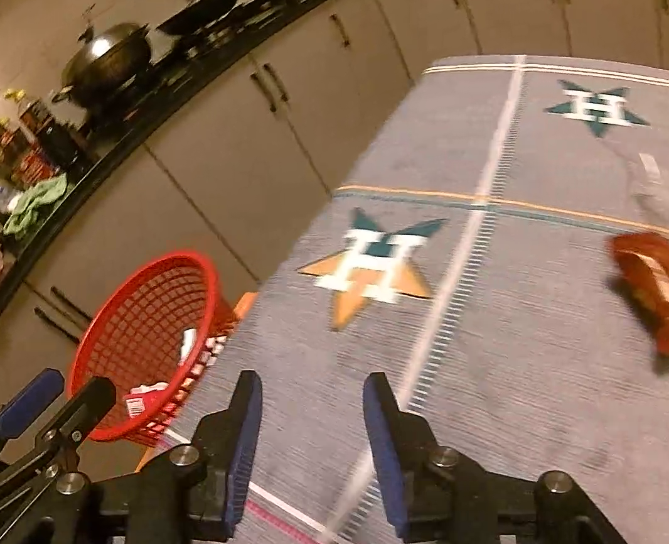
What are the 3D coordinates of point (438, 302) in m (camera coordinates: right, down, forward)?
(0.063, 0.018, 0.227)

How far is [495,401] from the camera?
176 mm

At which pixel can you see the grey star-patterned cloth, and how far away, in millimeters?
(505, 349), 191 millimeters

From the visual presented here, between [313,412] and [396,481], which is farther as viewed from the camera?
[313,412]

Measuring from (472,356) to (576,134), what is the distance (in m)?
0.225

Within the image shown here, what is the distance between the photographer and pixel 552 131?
0.284 meters

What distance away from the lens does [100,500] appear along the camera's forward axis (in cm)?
5.8

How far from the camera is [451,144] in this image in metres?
0.322

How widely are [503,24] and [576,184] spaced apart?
1.282 m

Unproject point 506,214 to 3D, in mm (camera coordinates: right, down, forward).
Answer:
(120, -40, 249)

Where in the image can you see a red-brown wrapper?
(656, 294)

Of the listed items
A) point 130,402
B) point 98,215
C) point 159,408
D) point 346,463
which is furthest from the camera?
point 98,215

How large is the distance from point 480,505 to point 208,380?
0.738 ft

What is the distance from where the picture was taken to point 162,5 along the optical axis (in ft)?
3.640

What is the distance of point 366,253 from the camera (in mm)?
276

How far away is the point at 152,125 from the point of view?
74.1cm

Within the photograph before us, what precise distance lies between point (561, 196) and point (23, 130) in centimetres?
114.4

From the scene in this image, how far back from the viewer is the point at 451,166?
0.302 meters

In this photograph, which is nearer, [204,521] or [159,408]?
[204,521]
